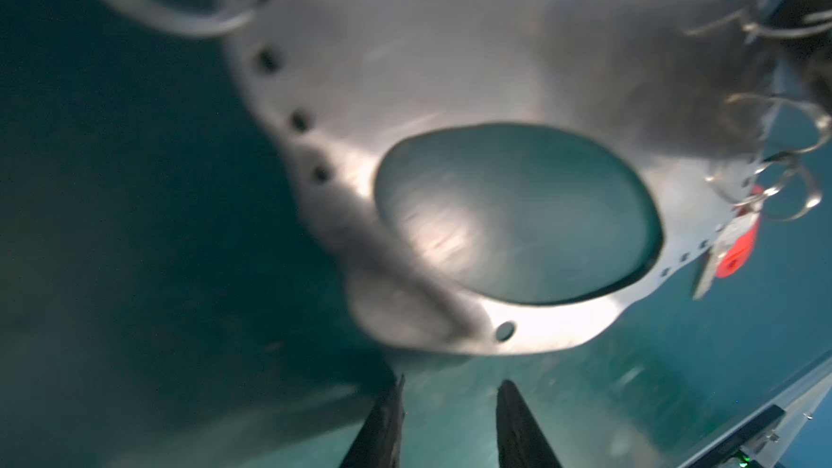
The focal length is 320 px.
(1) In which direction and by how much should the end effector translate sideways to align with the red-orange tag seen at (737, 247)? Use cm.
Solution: Right: 14.0 cm
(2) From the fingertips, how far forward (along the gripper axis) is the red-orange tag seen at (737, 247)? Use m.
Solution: About 0.065 m
